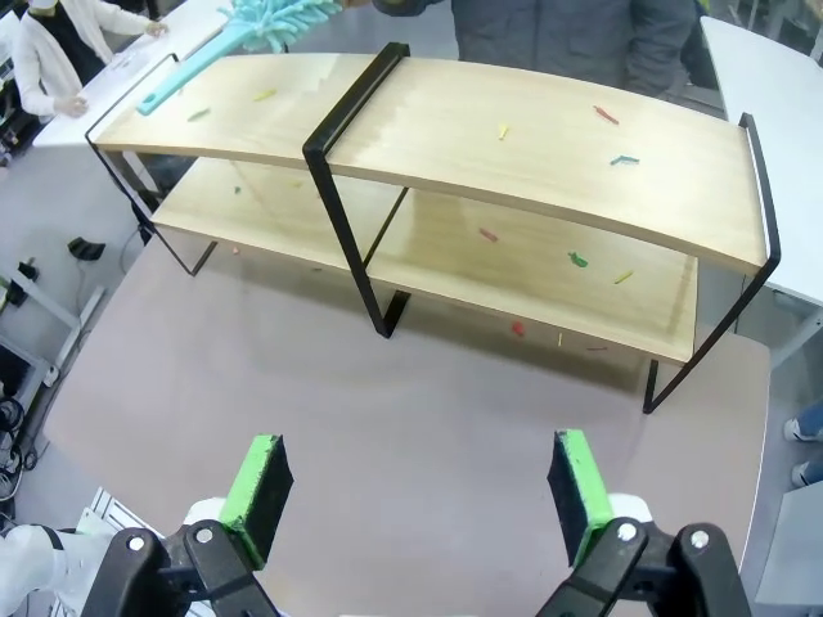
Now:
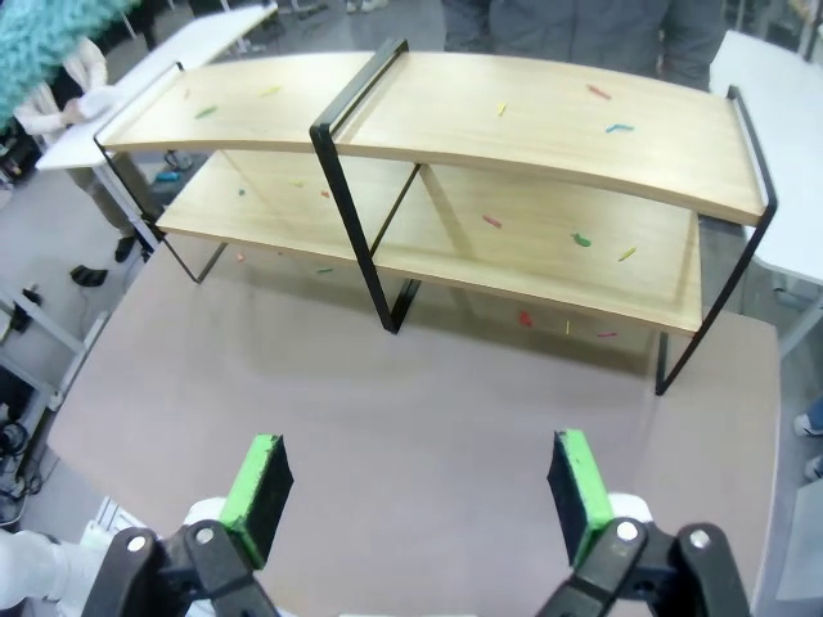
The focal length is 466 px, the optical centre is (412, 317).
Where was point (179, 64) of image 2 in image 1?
[174, 56]
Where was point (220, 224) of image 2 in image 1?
[215, 223]
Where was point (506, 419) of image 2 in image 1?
[493, 430]
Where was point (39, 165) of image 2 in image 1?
[35, 142]
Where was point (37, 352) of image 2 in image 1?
[33, 328]
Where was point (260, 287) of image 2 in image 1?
[254, 283]
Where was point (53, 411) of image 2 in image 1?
[48, 387]
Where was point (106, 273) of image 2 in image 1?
[103, 247]
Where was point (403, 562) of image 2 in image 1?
[388, 566]
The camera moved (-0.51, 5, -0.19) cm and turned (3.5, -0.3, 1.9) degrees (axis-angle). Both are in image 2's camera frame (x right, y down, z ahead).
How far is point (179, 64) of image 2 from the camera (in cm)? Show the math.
Match in image 1: (174, 56)
Lens distortion: too large to triangulate
Depth: about 62.2 cm
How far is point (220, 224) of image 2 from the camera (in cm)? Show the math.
Match in image 1: (215, 223)
Lens distortion: too large to triangulate
Depth: about 65.5 cm
